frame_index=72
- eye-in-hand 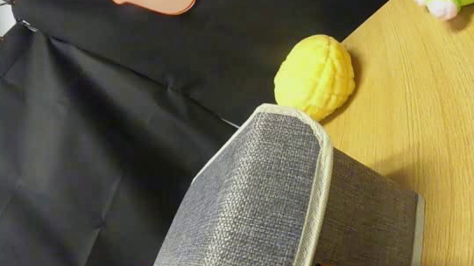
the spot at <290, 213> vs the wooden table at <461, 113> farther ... The wooden table at <461, 113>.
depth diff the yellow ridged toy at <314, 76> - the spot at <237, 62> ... -47 cm.
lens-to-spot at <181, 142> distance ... 101 cm.
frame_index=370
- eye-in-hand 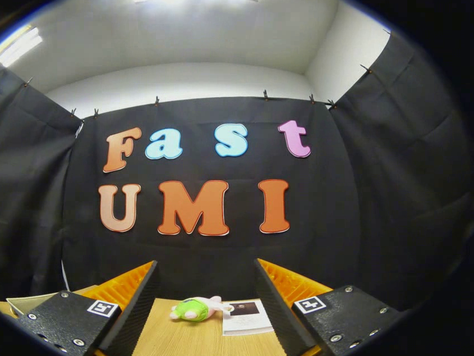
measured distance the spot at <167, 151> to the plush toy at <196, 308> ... 95 cm.
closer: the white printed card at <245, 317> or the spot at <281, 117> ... The white printed card at <245, 317>.
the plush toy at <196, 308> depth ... 43 cm.
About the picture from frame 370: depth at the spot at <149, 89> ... 154 cm.
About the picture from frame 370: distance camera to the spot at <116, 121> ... 116 cm.
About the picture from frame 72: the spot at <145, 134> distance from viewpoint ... 102 cm.
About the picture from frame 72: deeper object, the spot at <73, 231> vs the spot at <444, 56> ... The spot at <73, 231>.
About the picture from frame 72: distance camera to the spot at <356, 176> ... 18 cm.
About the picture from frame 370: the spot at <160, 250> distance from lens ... 80 cm.
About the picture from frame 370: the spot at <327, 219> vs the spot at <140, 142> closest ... The spot at <327, 219>.
